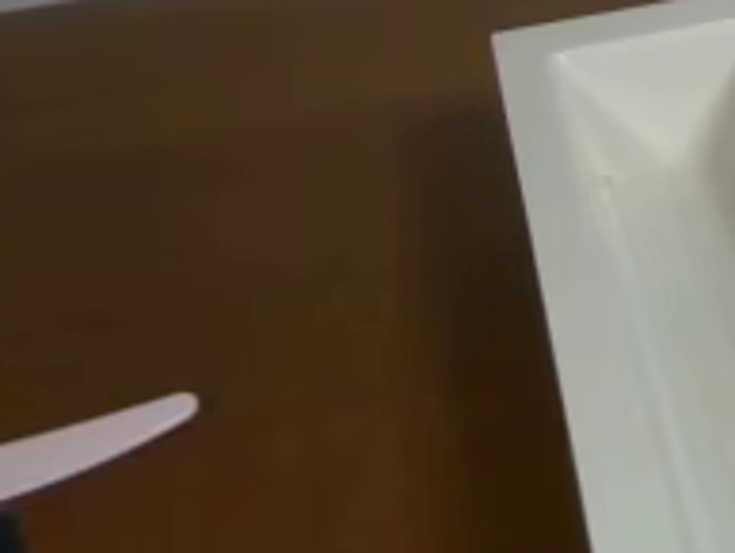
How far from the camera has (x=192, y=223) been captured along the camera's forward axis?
46.4cm

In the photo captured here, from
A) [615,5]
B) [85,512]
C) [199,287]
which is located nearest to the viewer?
[85,512]

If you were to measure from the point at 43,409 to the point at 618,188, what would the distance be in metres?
0.191

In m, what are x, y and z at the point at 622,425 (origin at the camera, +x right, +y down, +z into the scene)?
(0.055, 0.032, 0.267)

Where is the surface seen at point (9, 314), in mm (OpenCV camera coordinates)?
(-115, 11, 446)

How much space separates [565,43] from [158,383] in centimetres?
16.4

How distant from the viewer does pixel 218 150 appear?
499 millimetres

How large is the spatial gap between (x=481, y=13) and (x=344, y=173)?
12.2 centimetres

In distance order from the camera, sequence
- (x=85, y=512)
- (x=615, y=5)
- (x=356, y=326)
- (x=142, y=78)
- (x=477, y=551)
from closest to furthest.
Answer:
1. (x=477, y=551)
2. (x=85, y=512)
3. (x=356, y=326)
4. (x=615, y=5)
5. (x=142, y=78)

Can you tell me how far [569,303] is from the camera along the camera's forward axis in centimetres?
30.1

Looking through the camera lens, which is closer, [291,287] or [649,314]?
[649,314]

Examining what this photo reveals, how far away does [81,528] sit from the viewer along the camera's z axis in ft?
1.177

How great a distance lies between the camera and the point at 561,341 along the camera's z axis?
29.0 cm

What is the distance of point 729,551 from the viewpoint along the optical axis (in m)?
0.296

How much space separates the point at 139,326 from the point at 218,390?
4.9cm

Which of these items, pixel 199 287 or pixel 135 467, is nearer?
pixel 135 467

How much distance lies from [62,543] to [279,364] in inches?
2.99

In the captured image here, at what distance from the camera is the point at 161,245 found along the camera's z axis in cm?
45.8

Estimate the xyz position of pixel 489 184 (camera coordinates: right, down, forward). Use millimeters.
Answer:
(44, -32, 439)

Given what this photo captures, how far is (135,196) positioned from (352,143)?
0.268 feet

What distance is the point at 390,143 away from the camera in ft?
1.558

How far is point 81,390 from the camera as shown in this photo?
0.405m

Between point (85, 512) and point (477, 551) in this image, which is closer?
point (477, 551)
